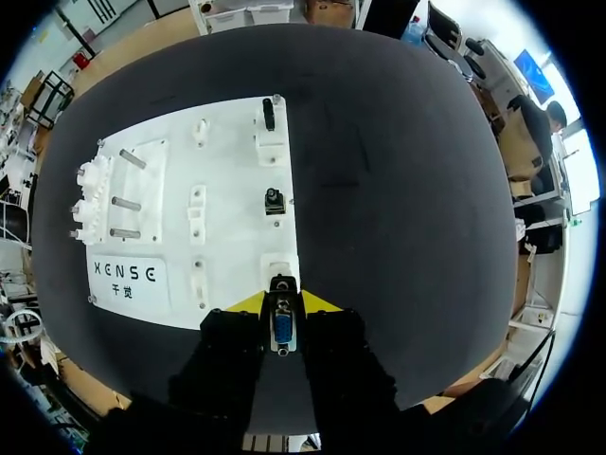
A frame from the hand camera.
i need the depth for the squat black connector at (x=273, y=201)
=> 16 centimeters
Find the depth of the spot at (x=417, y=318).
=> 19 centimeters
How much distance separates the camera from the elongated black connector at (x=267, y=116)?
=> 15 centimeters
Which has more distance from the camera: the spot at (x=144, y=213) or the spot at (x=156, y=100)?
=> the spot at (x=156, y=100)
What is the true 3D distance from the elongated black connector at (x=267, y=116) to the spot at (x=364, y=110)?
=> 14 centimeters
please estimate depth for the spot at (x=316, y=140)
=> 20 centimeters
